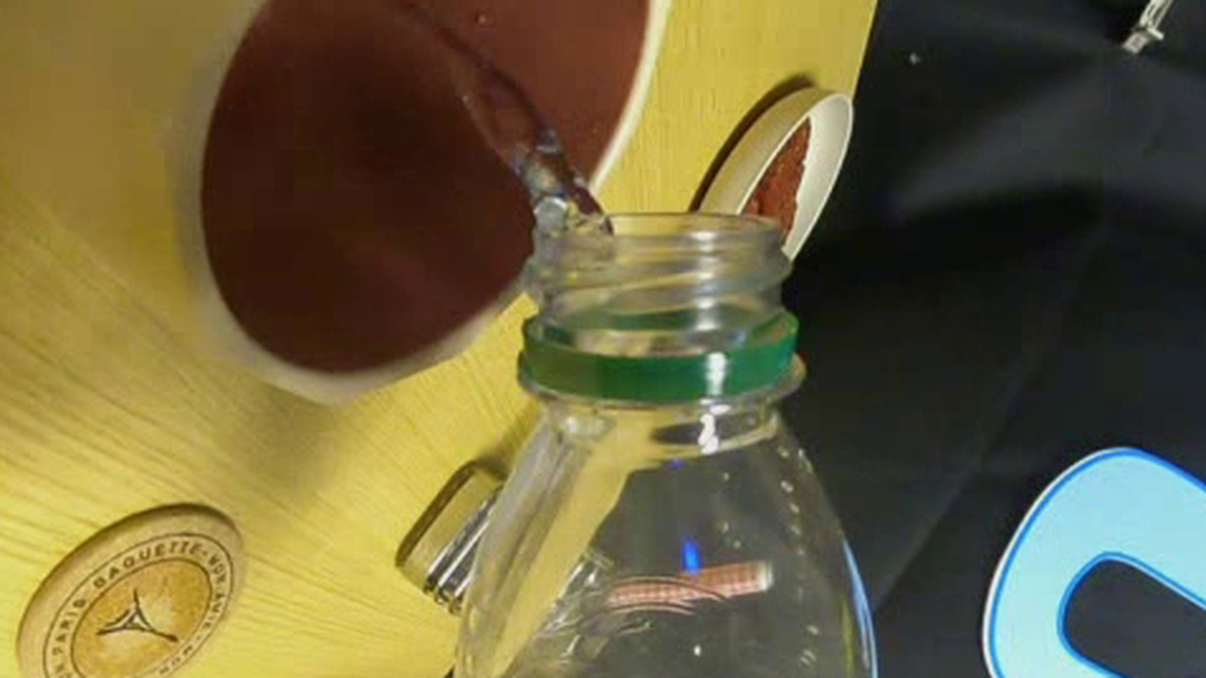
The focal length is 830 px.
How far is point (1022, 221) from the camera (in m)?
0.834
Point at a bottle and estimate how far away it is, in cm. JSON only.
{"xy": [663, 646], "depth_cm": 9.4}
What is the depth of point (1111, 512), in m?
0.694
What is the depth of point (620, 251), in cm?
8.9
